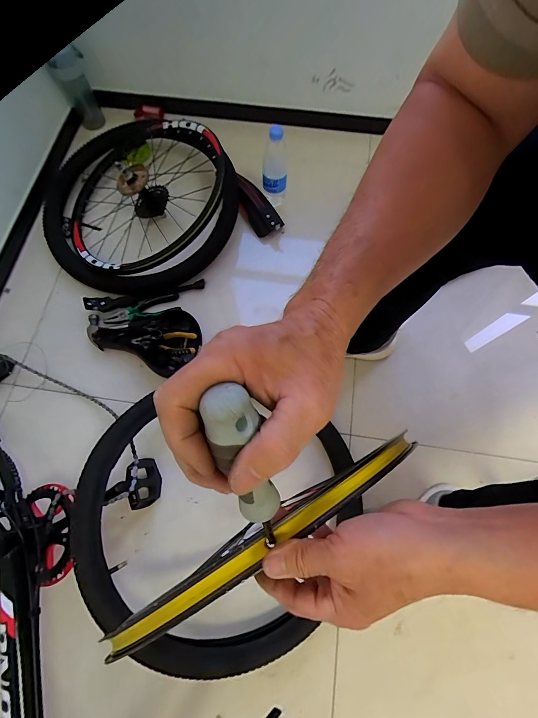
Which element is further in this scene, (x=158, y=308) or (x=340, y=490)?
(x=158, y=308)

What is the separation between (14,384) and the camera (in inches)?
30.12

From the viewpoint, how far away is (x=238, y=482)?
0.17 m

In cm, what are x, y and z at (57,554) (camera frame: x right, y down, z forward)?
(-35.9, 33.2, 57.3)

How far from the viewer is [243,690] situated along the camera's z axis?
60.1cm

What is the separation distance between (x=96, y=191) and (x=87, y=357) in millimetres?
449

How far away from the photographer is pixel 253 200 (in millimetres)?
859

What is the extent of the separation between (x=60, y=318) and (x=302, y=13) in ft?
3.00

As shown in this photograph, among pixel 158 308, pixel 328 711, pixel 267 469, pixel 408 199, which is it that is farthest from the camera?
pixel 158 308

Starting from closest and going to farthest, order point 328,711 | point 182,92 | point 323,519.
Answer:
1. point 323,519
2. point 328,711
3. point 182,92

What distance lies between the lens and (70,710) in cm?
66.5

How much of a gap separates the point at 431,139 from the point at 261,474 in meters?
0.26

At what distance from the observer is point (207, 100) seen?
3.135 feet

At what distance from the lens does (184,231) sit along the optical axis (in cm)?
76.0

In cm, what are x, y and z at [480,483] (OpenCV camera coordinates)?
(45.3, 26.6, 72.2)

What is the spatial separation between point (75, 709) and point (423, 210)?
1029 millimetres

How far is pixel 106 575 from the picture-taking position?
546 mm

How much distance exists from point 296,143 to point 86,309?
2.164 ft

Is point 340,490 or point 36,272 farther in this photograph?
point 36,272

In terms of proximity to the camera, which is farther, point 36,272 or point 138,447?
point 36,272

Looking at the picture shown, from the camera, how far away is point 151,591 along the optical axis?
0.62 metres

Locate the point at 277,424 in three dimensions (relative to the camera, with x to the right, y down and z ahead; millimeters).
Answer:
(4, 34, 177)

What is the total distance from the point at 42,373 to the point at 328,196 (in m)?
0.89
